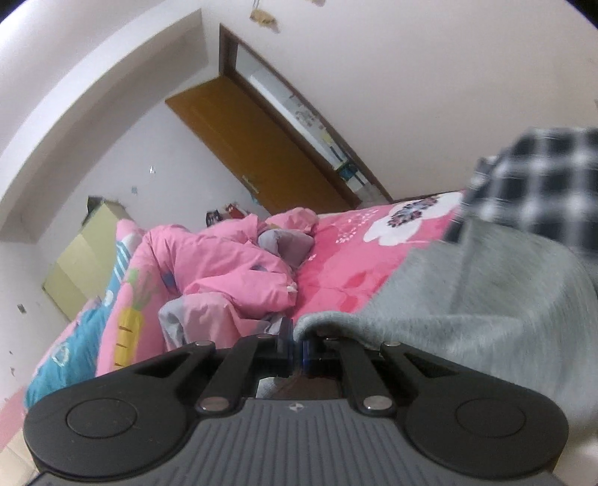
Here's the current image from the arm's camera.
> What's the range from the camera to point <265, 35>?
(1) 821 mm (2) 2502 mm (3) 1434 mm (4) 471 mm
3
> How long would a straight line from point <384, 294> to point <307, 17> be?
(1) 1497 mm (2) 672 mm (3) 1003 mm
1
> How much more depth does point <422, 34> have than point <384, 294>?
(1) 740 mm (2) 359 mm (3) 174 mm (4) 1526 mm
2
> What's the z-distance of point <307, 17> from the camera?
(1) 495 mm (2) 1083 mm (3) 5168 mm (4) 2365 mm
2
